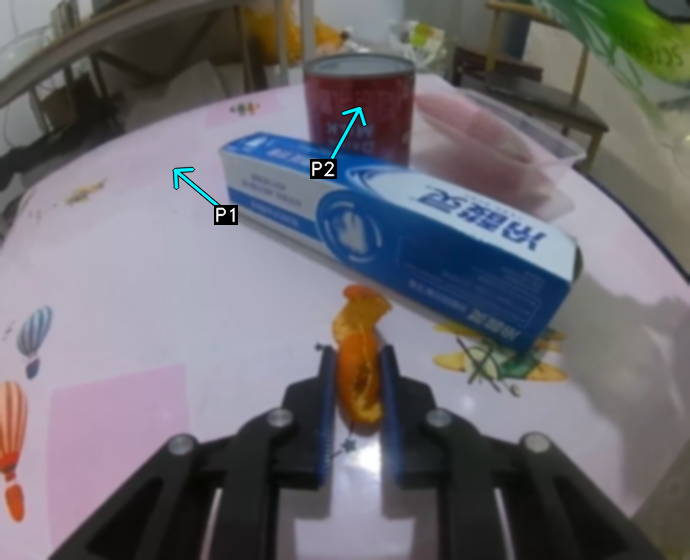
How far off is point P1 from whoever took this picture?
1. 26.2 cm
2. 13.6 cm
1
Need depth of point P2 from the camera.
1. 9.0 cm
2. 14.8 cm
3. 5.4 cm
2
